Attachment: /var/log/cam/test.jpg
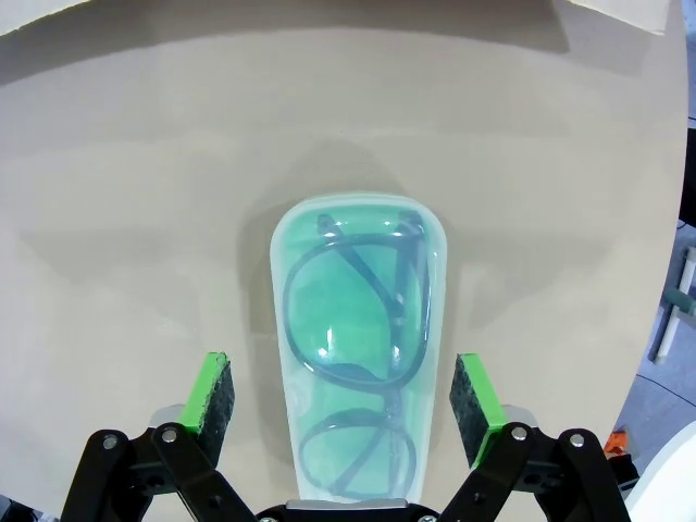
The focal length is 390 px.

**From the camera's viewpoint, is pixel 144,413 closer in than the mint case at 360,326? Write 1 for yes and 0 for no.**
0

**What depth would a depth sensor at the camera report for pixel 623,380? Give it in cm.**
Roughly 18.6 centimetres

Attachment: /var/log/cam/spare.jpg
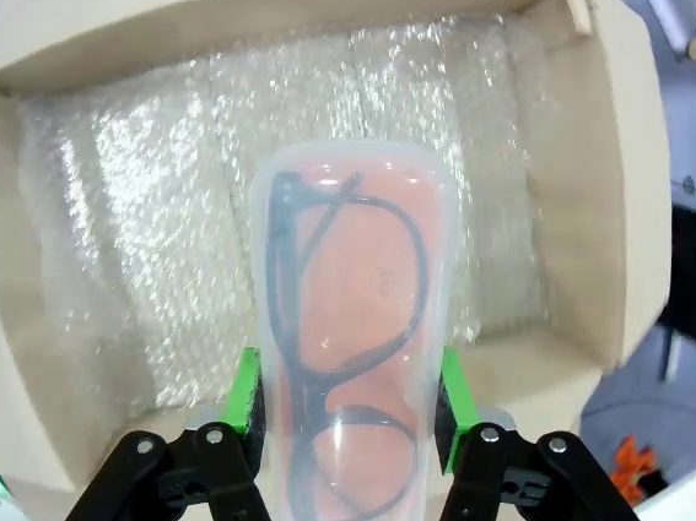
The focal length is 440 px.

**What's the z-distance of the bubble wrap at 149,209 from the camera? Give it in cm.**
Roughly 27.9 centimetres

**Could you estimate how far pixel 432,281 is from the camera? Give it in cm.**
Roughly 12.7 centimetres

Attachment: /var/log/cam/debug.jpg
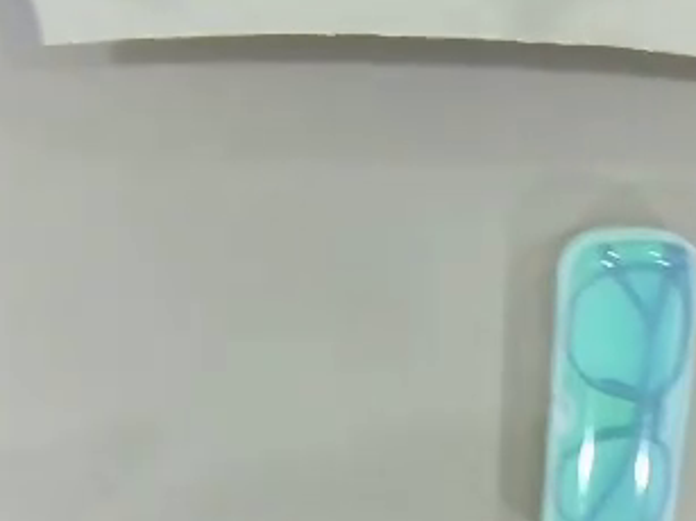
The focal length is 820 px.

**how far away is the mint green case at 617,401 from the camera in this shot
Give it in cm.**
Roughly 31.8 centimetres

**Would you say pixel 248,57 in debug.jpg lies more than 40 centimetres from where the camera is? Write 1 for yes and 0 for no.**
0

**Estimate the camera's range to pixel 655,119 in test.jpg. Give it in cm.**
Roughly 13.7 centimetres

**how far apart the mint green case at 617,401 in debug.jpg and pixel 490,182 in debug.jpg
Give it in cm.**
Roughly 10.4 centimetres

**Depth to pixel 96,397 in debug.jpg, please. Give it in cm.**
Roughly 35.5 centimetres

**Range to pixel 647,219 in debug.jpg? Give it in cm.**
Roughly 32.7 centimetres

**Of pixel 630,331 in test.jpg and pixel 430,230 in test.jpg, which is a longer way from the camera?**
Pixel 630,331 in test.jpg

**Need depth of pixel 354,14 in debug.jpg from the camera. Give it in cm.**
Roughly 27.2 centimetres

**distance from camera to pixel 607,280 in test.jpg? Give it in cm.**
Roughly 16.3 centimetres

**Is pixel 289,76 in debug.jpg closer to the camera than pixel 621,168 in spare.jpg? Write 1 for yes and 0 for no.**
0

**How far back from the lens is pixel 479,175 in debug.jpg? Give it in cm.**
Roughly 32.5 centimetres

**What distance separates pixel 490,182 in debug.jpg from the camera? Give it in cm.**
Roughly 32.6 centimetres

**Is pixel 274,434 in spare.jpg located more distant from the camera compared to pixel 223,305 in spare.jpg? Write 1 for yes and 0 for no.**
0

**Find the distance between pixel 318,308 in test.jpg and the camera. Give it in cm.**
Roughly 13.7 centimetres

